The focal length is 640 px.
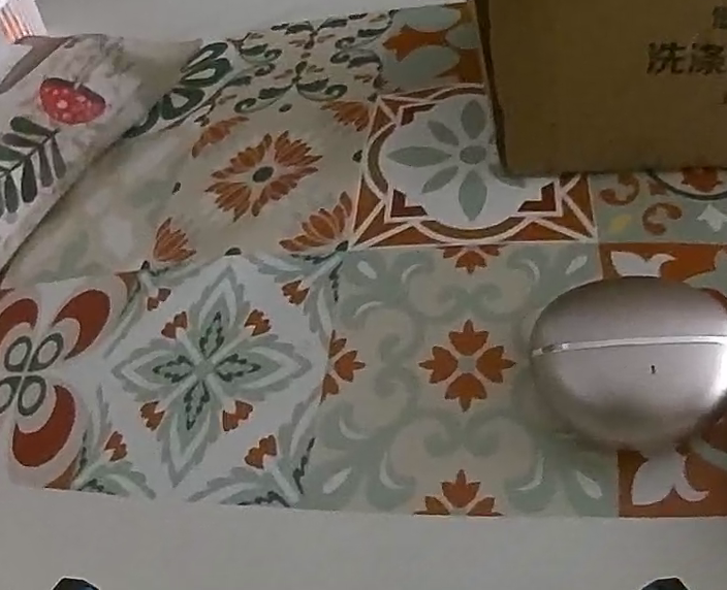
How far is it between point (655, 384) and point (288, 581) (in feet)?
0.392

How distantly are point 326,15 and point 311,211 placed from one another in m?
0.181

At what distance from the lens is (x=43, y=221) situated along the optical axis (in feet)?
1.034

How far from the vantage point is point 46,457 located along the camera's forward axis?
0.726 ft

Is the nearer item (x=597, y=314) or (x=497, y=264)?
(x=597, y=314)

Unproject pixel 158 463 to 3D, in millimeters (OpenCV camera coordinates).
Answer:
(-72, 57, 207)

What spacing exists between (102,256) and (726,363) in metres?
0.259

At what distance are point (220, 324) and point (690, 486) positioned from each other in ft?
0.568

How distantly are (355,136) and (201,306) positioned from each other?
105 mm

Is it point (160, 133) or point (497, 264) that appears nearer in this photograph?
point (497, 264)

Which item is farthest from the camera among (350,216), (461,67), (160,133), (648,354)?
(160,133)

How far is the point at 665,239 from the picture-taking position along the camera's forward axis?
21.4cm

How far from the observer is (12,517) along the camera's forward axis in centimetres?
20.9

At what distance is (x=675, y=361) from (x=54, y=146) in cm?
29.5

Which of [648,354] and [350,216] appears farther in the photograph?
[350,216]

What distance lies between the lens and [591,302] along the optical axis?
0.572 feet

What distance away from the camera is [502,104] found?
0.216 metres

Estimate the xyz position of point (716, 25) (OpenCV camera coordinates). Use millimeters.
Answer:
(113, -94, 173)

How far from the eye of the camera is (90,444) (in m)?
0.219

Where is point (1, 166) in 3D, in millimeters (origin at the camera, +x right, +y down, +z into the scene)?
(-179, -71, 277)

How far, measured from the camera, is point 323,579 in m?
0.171

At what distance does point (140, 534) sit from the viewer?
19.3 cm

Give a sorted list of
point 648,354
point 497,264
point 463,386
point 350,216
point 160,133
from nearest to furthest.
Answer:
point 648,354
point 463,386
point 497,264
point 350,216
point 160,133
